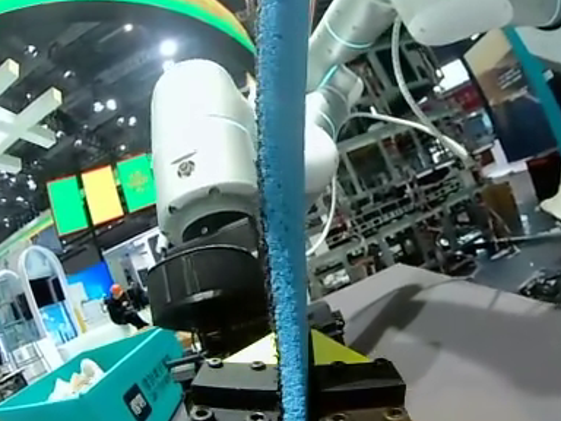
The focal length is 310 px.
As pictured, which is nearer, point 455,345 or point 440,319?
point 455,345

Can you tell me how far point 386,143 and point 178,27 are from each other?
12.986 feet

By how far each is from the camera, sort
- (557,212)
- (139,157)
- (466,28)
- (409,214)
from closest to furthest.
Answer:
1. (466,28)
2. (557,212)
3. (409,214)
4. (139,157)

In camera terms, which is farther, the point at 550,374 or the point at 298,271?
the point at 550,374

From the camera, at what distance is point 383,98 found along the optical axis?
2.272 metres

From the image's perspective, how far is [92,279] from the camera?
578.7 centimetres

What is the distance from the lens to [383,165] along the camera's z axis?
2.419 m

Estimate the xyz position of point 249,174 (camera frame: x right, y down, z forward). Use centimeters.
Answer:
(-2.4, -2.7, 23.3)

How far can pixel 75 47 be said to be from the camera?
399.2cm

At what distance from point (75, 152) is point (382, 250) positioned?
23.725 feet

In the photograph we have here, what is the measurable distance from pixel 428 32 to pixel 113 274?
722.5 cm

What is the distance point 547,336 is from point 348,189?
214.4 centimetres

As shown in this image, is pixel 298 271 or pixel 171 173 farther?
pixel 171 173

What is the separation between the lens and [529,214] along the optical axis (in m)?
2.671

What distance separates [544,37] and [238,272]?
568mm

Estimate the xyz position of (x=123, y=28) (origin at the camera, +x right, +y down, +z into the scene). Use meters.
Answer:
(-2.794, -3.124, 4.174)

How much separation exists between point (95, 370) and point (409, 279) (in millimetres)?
783

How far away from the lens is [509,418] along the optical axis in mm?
169

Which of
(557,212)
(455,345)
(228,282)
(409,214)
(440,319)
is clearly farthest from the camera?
(409,214)

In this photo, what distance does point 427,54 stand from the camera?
2.261 metres

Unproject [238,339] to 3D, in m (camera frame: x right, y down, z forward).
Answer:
(-0.030, 0.088, 0.198)

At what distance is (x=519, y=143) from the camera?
4.124 m

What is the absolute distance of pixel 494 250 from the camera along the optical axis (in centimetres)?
232.3
